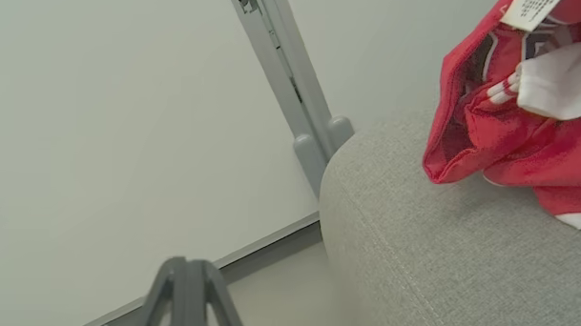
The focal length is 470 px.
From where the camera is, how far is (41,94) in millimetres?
751

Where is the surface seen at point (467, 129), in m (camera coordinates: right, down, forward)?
(0.107, -0.019, 0.332)

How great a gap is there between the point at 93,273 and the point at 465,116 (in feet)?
2.575

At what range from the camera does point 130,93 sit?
79.2 centimetres

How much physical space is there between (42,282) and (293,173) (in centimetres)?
55.7

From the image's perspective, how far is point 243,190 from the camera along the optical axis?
902 mm

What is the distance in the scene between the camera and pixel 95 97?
77.7 cm

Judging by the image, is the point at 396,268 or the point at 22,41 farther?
the point at 22,41

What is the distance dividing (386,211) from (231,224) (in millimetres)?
543

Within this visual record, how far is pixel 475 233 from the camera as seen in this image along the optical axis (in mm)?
340

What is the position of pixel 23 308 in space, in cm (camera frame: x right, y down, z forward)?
(-56.0, 30.4, 87.0)

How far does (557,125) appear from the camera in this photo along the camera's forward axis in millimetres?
325

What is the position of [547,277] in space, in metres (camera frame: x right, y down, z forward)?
(0.137, 0.064, 0.286)

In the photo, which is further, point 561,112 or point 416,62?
point 416,62

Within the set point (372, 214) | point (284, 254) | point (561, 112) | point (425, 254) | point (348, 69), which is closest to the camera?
point (561, 112)

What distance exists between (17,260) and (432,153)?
0.824 m

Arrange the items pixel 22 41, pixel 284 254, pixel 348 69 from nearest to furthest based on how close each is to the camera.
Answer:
pixel 22 41, pixel 348 69, pixel 284 254

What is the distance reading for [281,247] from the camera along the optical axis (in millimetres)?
1022

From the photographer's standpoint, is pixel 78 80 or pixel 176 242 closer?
pixel 78 80

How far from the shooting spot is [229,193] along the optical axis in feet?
2.948

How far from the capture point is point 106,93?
78.1 centimetres

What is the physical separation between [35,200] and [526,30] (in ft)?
2.591

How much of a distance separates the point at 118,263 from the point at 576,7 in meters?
0.822
